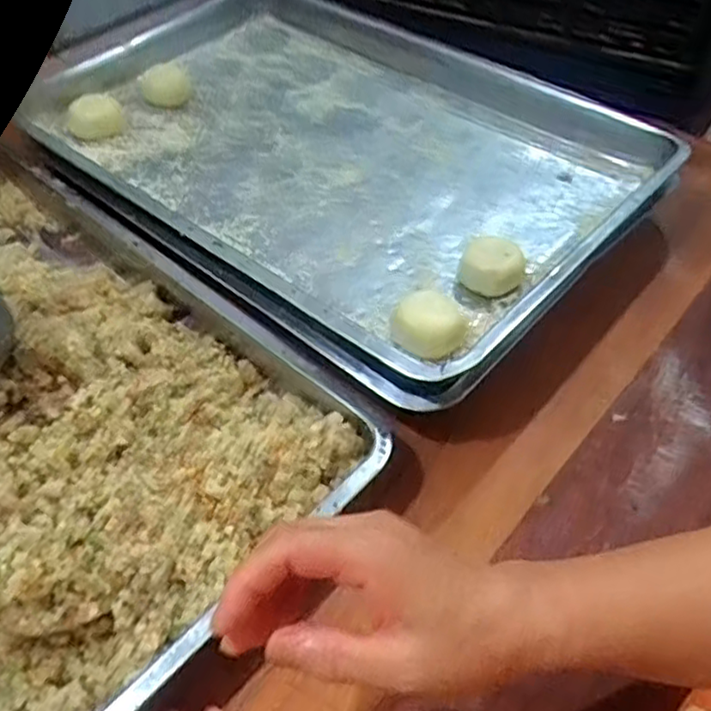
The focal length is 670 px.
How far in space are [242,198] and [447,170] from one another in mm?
208

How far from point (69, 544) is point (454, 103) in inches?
23.26

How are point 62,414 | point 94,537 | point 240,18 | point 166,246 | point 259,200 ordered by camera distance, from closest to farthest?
point 94,537 → point 62,414 → point 166,246 → point 259,200 → point 240,18

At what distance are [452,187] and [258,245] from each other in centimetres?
19.7

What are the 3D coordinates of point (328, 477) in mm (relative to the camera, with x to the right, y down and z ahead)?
(-19, 84, 462)

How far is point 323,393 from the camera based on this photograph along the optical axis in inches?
19.10

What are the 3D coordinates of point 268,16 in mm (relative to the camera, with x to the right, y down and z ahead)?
(-111, -431, 858)

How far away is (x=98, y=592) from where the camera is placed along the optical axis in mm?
383

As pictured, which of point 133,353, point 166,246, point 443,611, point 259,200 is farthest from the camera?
point 259,200

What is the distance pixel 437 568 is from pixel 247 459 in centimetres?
19.6

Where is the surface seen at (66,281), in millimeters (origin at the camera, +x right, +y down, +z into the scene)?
(-258, -66, 602)

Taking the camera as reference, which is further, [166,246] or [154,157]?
[154,157]

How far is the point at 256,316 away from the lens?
1.722 ft

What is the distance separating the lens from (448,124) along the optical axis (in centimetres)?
73.6

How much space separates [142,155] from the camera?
70.7 centimetres

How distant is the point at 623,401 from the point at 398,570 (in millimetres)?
307

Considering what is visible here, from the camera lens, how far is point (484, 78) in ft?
2.325

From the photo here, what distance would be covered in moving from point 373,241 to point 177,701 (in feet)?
1.275

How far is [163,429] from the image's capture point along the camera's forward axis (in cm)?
47.7

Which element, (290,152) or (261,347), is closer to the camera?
(261,347)

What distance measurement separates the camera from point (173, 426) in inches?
18.81

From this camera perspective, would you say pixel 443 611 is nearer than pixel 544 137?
Yes

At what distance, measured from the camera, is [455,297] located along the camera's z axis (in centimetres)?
56.2
